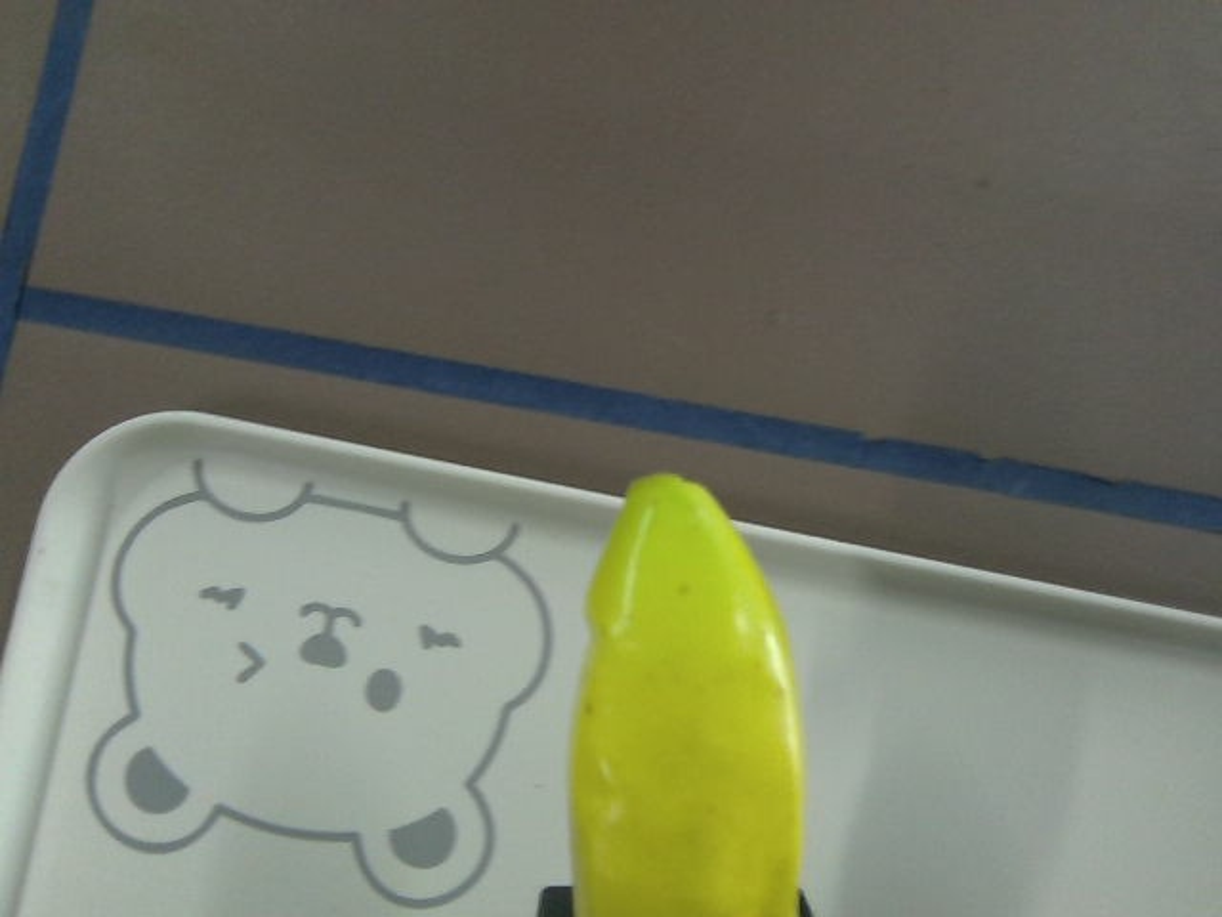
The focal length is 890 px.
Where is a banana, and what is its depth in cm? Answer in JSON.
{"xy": [684, 765], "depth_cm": 12.1}
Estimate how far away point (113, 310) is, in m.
0.24
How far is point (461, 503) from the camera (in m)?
0.23
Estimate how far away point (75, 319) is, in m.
0.24
